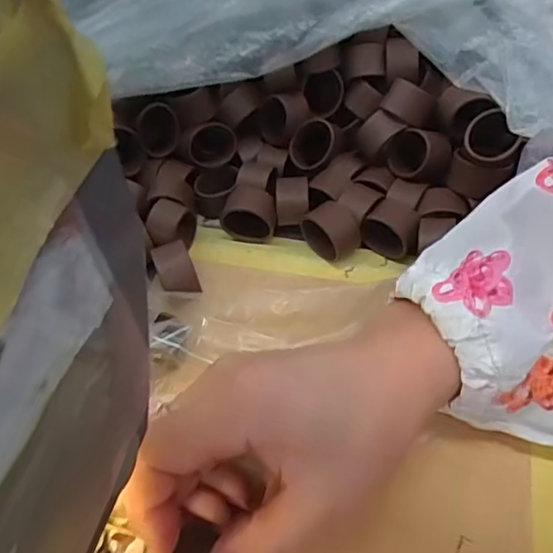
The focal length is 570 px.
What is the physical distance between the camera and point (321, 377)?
19.6cm

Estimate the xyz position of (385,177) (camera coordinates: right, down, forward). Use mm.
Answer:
(61, -56, 320)

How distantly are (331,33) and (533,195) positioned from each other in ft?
0.478

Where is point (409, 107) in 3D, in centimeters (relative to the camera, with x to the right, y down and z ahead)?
(7.1, -9.1, 30.5)

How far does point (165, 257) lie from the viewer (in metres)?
0.290

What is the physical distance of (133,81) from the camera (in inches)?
11.82

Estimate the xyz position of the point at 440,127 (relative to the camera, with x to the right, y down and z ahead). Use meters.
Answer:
(0.089, -0.081, 0.310)

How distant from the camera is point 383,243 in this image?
1.001 feet

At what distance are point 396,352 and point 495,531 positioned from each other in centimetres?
8.2

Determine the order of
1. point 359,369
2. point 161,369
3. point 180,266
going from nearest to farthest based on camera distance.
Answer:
point 359,369 → point 161,369 → point 180,266

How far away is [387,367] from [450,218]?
12.4 cm

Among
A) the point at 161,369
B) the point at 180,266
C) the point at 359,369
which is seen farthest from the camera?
the point at 180,266

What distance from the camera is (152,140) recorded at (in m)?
0.361

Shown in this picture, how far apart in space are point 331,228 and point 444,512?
0.146 m

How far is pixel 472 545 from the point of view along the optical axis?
21.7 cm

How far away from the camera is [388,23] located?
311 mm

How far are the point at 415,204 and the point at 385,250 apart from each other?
0.030 m

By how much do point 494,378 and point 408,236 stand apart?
105mm

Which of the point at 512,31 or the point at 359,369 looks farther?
the point at 512,31

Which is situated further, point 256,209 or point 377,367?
point 256,209

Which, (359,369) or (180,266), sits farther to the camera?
(180,266)

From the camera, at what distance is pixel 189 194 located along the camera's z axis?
0.324 meters

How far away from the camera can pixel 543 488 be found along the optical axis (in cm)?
22.9
